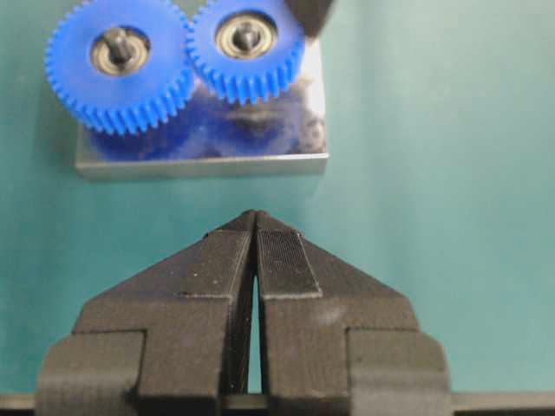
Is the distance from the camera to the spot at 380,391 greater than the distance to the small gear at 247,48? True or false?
False.
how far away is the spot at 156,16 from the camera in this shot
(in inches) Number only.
11.6
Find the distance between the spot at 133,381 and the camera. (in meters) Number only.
0.074
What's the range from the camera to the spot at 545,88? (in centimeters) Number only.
34.5
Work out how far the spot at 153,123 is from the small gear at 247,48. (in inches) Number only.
2.4
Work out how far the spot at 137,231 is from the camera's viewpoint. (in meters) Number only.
0.316
